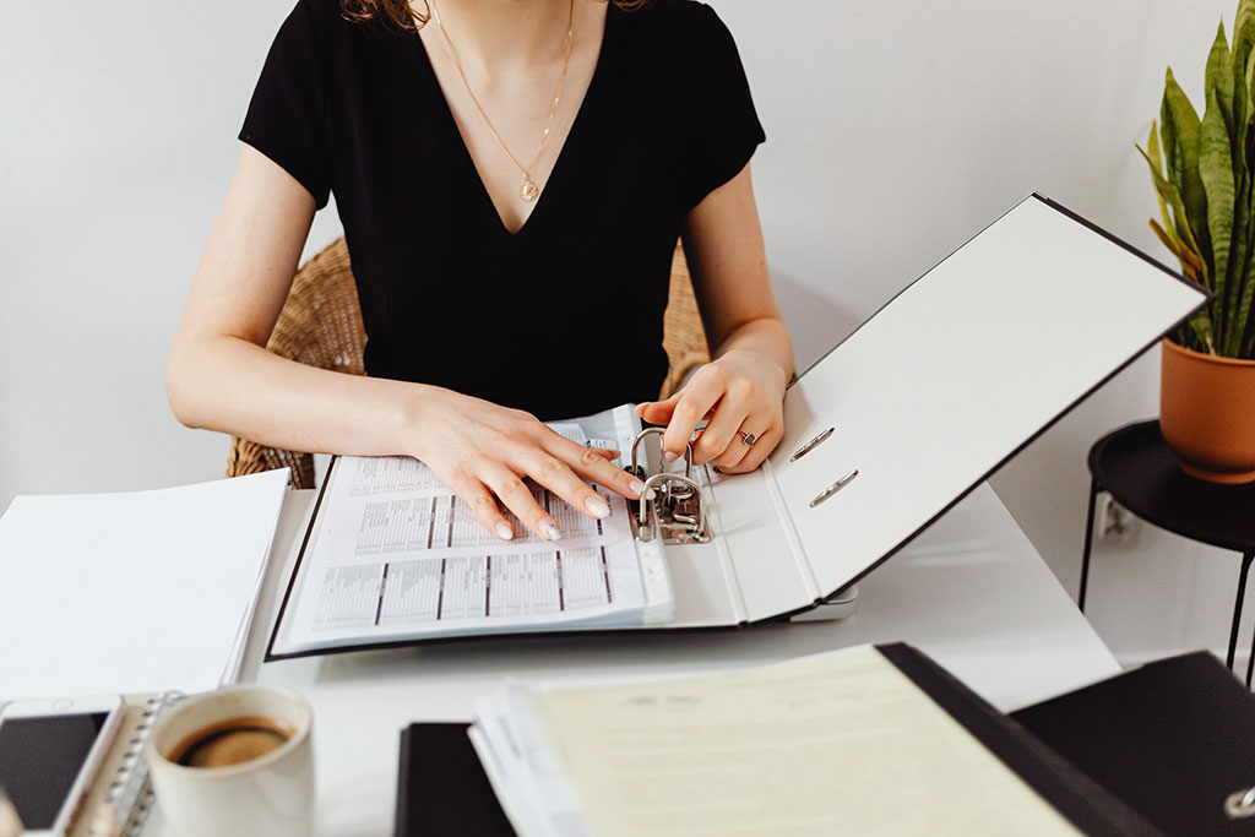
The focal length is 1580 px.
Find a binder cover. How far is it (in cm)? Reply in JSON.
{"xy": [913, 413], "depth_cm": 99.2}
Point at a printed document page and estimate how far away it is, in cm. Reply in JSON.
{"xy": [454, 560], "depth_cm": 96.2}
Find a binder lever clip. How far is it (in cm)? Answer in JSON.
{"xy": [668, 501], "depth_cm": 102.4}
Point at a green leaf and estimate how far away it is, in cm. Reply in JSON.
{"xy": [1217, 164], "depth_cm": 136.7}
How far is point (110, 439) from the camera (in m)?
1.74
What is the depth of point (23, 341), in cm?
167.8
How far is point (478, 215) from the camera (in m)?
1.27
